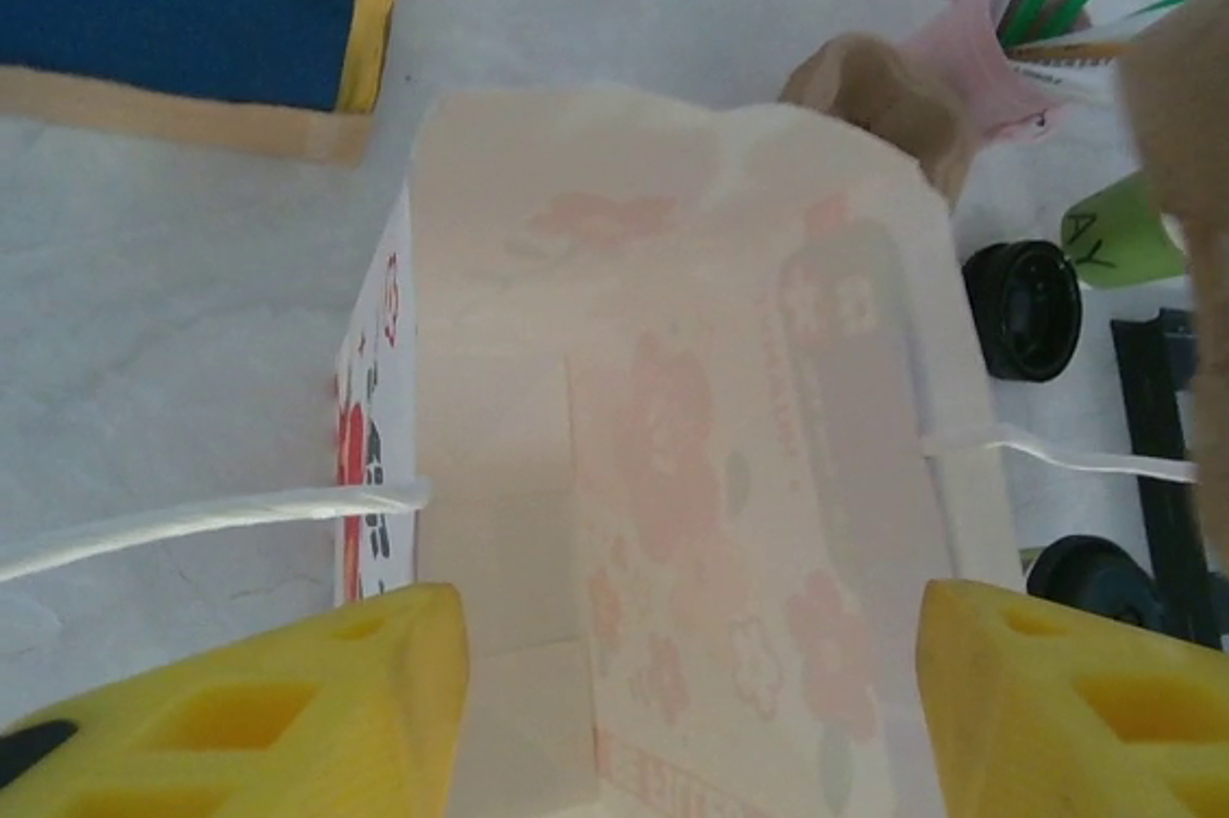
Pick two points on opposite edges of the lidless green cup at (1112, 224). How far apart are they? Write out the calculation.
Actual size ≈ 6.6 cm
Edge pixels: (1096, 194), (1143, 281)
Apparent size = sqrt((1143 - 1096)^2 + (281 - 194)^2) = 99 px
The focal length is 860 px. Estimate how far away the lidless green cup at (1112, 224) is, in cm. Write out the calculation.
Distance = focal length * actual size / apparent size = 860 * 6.6 / 99 = 57.3 cm
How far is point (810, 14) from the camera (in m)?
0.570
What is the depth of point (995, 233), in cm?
59.9
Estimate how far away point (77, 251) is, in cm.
34.8
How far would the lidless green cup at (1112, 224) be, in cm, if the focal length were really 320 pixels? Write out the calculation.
Distance = focal length * actual size / apparent size = 320 * 6.6 / 99 = 21.3 cm
